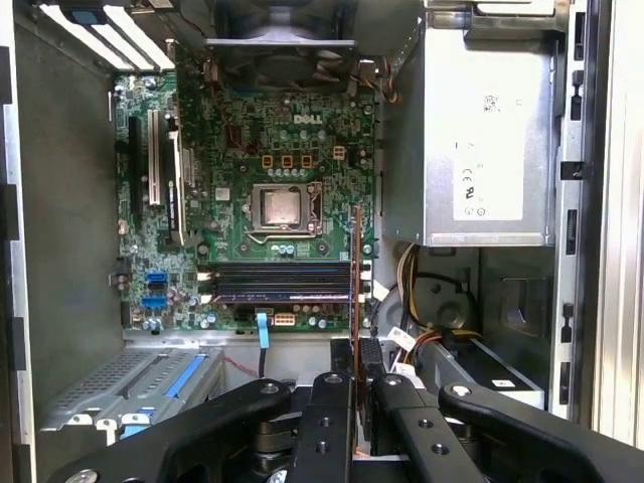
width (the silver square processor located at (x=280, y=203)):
3.3 cm
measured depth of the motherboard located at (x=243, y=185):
37.9 cm
